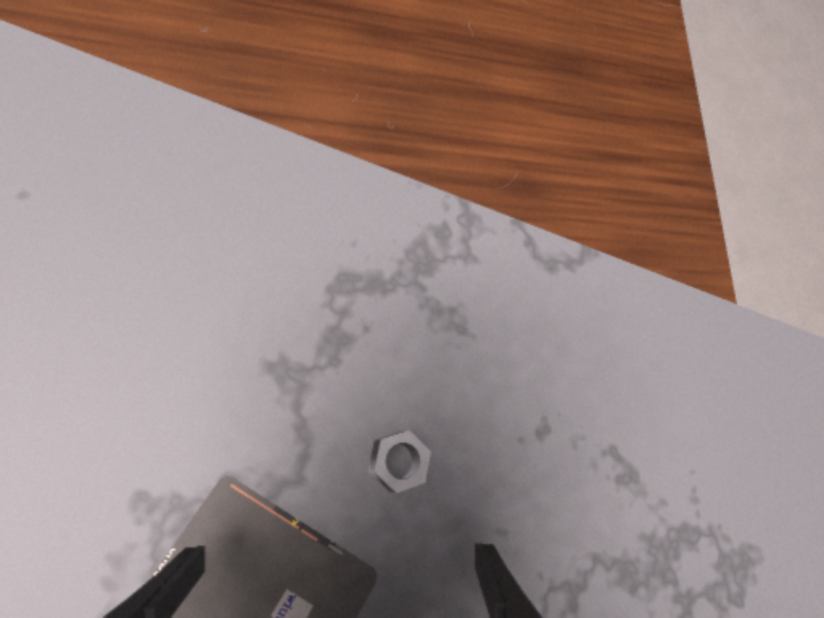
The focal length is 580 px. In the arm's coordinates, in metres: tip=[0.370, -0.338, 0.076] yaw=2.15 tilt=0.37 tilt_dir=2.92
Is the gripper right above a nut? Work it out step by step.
Nut: pixel (416, 467)
Spot straight below the gripper: (321, 541)
Gap right in the image ≈ 0.027 m
Gap up in the image ≈ 0.019 m
Image right, in the arm's axes = (cos(yaw), sin(yaw)) = (cos(2.15), sin(2.15)) = (-0.547, 0.837)
Image up, in the arm's axes = (-sin(yaw), cos(yaw)) = (-0.837, -0.547)
Move = gap right × image right + gap up × image up = 0.027 × (-0.547, 0.837) + 0.019 × (-0.837, -0.547) = (-0.031, 0.012) m
New position = tip + move = (0.370, -0.338) + (-0.031, 0.012) = (0.339, -0.326) m
Length of the move = √((-0.031)² + 0.012²) = 0.033 m
Lined up (within 0.02 m)? 0.033 ≥ 0.02, so no
